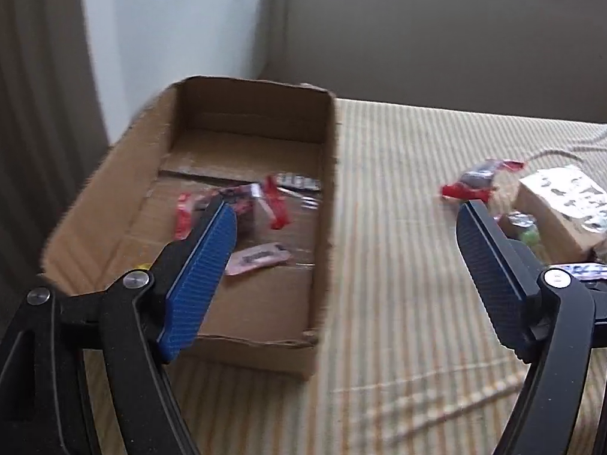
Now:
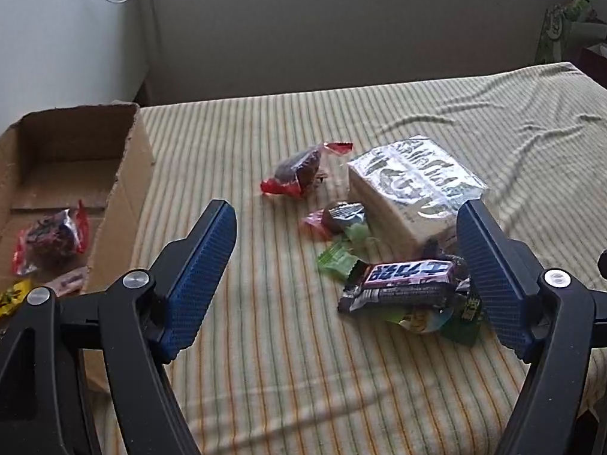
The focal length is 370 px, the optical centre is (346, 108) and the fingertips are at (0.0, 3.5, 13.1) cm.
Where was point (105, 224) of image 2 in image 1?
[319, 204]
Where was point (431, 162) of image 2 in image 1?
[586, 188]
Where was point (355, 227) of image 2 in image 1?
[530, 233]
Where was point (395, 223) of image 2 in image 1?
[563, 233]
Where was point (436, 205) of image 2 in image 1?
[595, 222]
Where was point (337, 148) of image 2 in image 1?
[510, 165]
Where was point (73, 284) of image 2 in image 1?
[260, 260]
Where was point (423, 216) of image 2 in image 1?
[587, 230]
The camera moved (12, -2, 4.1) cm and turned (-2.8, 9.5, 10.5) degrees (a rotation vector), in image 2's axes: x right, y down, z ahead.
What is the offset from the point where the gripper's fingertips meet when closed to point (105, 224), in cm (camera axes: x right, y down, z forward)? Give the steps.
In image 1: (319, 204)
Lens distortion: too large to triangulate
Depth by eye ~ 19.1 cm
Right of the camera ~ -15.5 cm
Down from the camera ~ 7.4 cm
Offset = (right, down, depth) - fingertips = (-15.5, 7.4, 19.1) - (0.0, 3.5, 13.1) = (-15.5, 3.9, 6.0) cm
Between the fingers? no
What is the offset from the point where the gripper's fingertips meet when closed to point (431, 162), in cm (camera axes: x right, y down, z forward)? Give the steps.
In image 1: (586, 188)
Lens distortion: too large to triangulate
Depth by eye ~ 29.3 cm
Right of the camera ~ 6.9 cm
Down from the camera ~ 4.4 cm
Offset = (right, down, depth) - fingertips = (6.9, 4.4, 29.3) - (0.0, 3.5, 13.1) = (6.9, 0.9, 16.2) cm
Between the fingers? no
